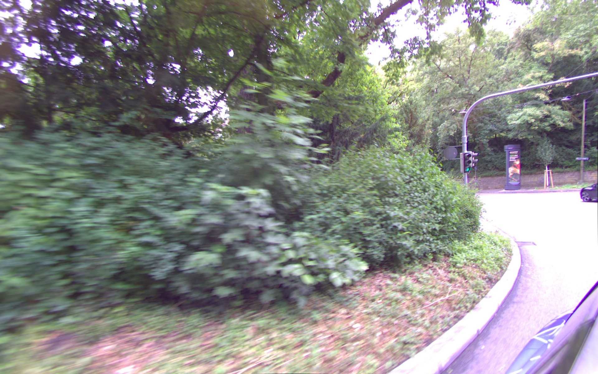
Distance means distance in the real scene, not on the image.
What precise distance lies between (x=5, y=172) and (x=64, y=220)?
65 cm

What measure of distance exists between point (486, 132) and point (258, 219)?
133ft

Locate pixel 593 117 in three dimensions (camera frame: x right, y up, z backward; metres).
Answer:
(32.82, 7.02, -34.02)

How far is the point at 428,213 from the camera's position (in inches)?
232

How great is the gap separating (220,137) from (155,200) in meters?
7.00

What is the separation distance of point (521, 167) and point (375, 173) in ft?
117

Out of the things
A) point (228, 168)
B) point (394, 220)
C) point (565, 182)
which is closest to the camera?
point (228, 168)

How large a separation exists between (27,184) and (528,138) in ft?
157

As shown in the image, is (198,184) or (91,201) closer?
(91,201)

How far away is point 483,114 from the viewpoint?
129 ft

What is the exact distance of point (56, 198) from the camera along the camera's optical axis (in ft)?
7.89

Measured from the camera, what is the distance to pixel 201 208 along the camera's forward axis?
2.83m

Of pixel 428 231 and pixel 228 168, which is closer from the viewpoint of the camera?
pixel 228 168

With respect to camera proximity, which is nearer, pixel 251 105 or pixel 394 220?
pixel 251 105

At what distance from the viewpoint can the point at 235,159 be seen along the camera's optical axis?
2.95 m

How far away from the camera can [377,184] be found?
5.02m

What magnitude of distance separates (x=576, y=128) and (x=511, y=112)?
356 inches

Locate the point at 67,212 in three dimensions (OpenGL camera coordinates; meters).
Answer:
(-1.86, -0.23, -2.52)

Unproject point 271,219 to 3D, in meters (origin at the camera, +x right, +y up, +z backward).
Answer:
(-0.32, -0.46, -4.09)

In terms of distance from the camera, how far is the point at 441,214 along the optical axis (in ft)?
19.3

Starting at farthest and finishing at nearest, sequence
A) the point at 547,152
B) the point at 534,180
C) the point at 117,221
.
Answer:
1. the point at 534,180
2. the point at 547,152
3. the point at 117,221

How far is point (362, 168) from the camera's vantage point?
5.07 meters

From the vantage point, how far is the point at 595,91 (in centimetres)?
3496
